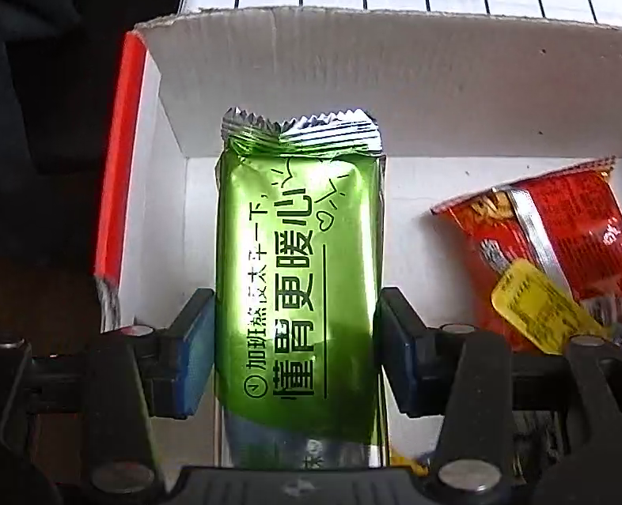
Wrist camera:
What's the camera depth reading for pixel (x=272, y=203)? 5.8 in
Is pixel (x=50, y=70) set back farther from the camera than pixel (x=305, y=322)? yes
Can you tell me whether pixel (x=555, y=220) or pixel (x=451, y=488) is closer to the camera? pixel (x=451, y=488)
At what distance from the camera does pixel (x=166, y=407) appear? 4.3 in
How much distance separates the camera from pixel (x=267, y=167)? 5.8 in
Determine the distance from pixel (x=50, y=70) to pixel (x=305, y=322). 24.9 in
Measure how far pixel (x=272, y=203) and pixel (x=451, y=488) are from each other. 3.8 in
